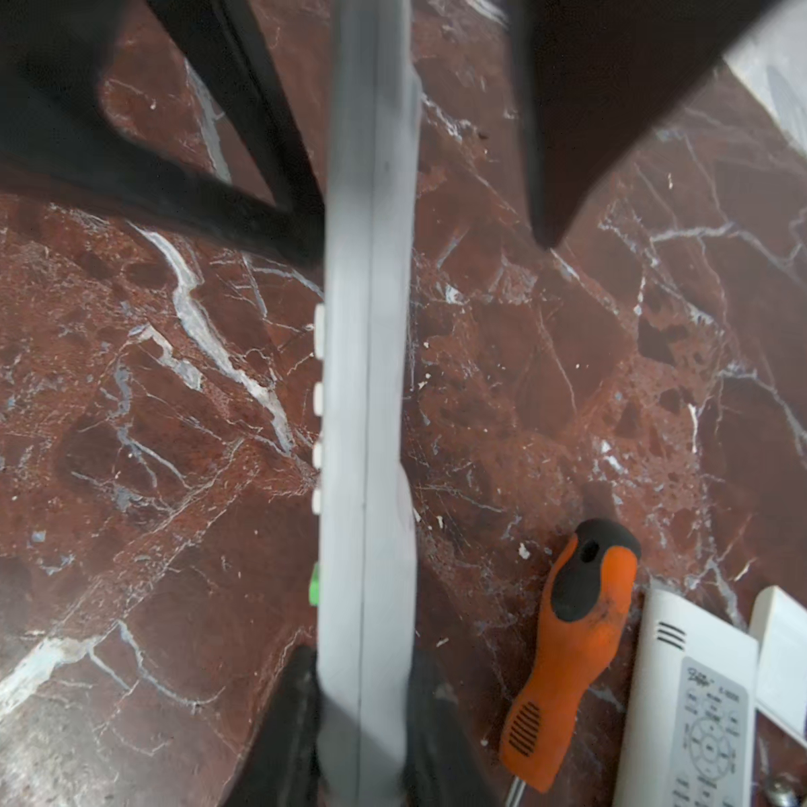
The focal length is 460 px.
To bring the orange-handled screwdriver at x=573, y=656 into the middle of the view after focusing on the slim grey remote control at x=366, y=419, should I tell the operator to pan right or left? Right.
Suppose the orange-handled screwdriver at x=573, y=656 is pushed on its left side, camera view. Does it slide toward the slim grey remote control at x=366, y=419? No.
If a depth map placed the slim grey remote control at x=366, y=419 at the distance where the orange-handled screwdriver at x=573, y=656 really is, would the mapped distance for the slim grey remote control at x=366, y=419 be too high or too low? Too high.
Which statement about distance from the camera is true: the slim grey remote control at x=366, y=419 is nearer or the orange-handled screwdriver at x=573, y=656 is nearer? The slim grey remote control is nearer.
